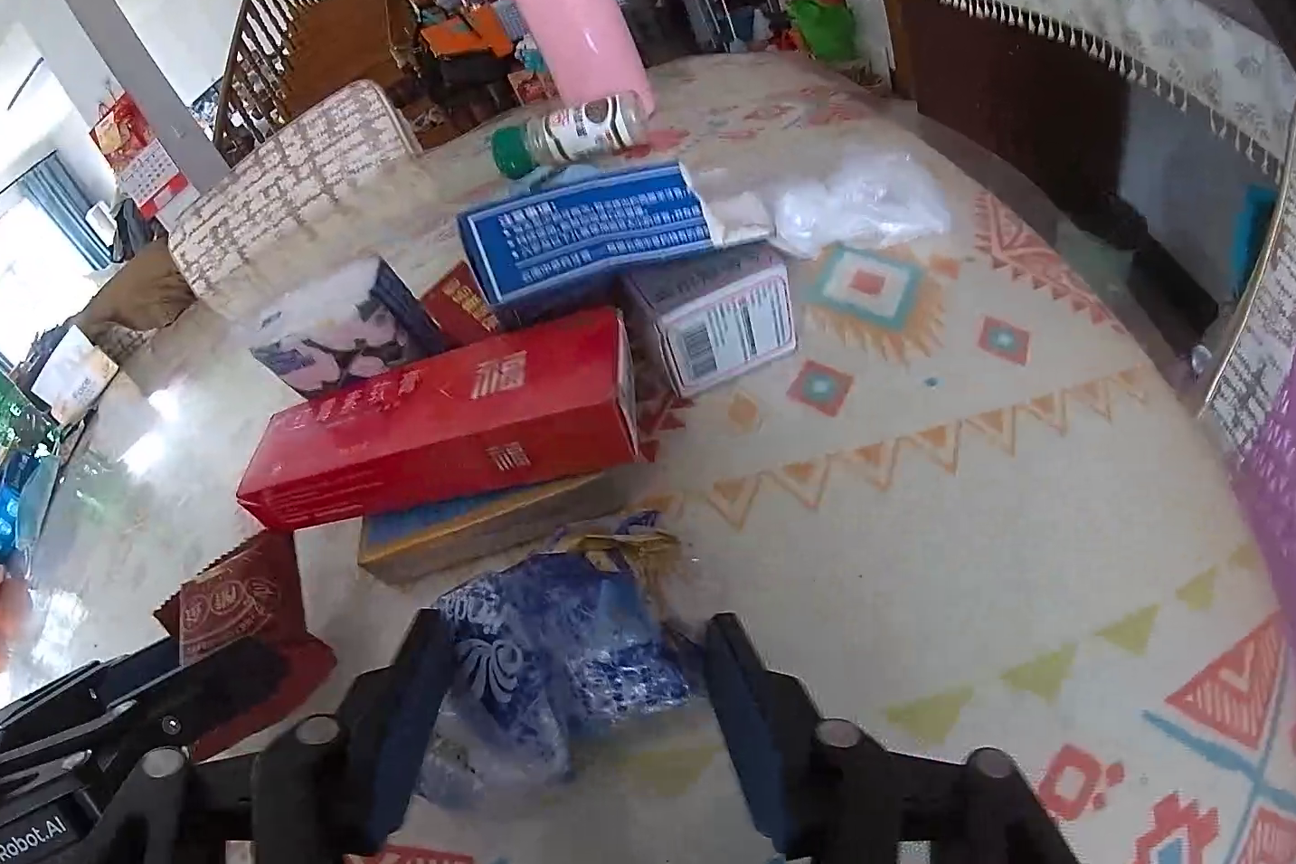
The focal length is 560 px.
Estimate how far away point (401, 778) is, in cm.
7.5
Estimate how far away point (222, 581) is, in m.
0.151
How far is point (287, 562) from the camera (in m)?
0.166
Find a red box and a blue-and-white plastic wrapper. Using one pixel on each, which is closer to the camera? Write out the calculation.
Red box: at (535, 403), depth ≈ 13.9 cm
Blue-and-white plastic wrapper: at (565, 648), depth ≈ 10.5 cm
Comparison: 10.5 < 13.9
Closer to the camera: blue-and-white plastic wrapper
